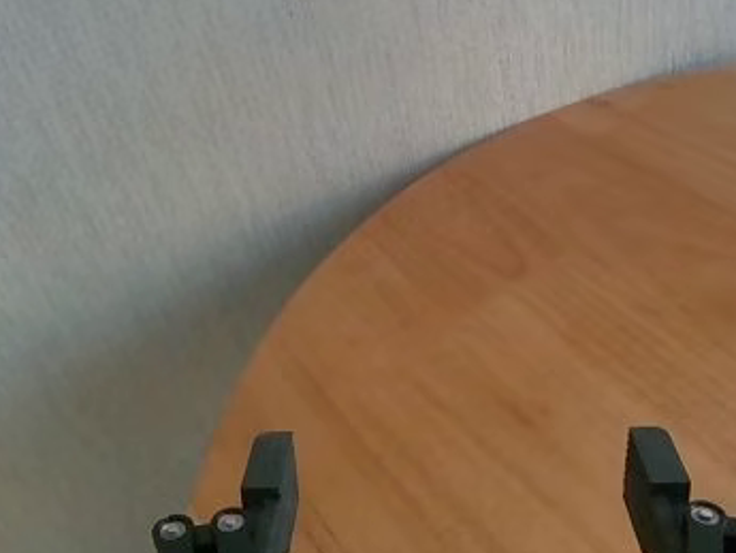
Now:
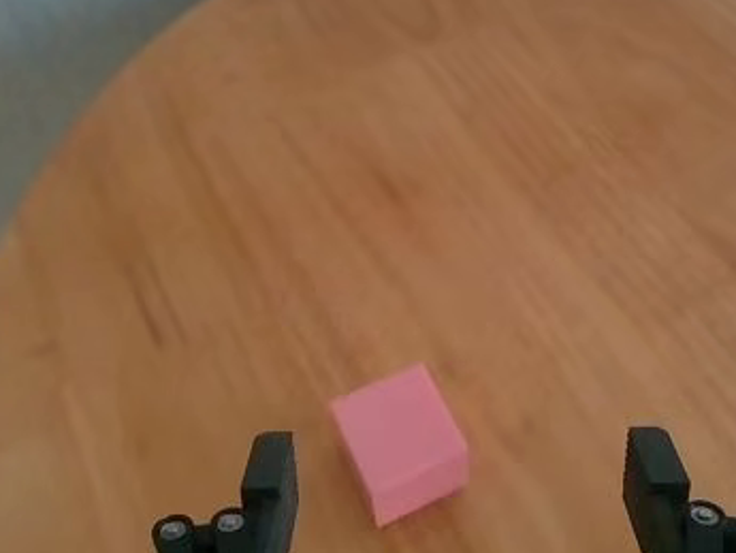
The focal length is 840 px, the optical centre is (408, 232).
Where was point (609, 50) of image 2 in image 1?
[677, 256]
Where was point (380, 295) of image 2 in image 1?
[541, 518]
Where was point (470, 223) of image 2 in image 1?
[602, 436]
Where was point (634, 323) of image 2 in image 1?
out of view
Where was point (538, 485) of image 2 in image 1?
out of view
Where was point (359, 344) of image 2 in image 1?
out of view
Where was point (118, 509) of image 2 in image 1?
out of view
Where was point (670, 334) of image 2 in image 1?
out of view
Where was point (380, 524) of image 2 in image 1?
out of view
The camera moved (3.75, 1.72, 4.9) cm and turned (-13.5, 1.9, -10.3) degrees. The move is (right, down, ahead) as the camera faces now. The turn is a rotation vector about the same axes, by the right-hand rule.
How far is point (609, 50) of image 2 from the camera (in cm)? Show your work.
In image 1: (677, 256)
Lens distortion: small
Without the rotation = (677, 256) rotated by (13.5, -1.9, 10.3) degrees = (660, 104)
Shift in y = 104 − 50 = 54 px
Pixels from centre = 104 − 232 = -128 px
Depth = (focal length × move down − pixels from centre × move ahead) ÷ shift = (840 × 1.72 − (-128) × 4.9) ÷ 54 = (1444.8 − (-627.2)) ÷ 54 = 2072 ÷ 54 = 38.4 cm
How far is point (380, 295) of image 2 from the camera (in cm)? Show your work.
In image 1: (541, 518)
Lens distortion: small
Without the rotation = (541, 518) rotated by (13.5, -1.9, 10.3) degrees = (473, 326)
Shift in x = 473 − 380 = 93 px
Pixels from centre = 473 − 408 = 65 px
Depth = (focal length × move right − pixels from centre × move ahead) ÷ shift = (840 × 3.75 − 65 × 4.9) ÷ 93 = (3150 − 318.5) ÷ 93 = 2831.5 ÷ 93 = 30.4 cm
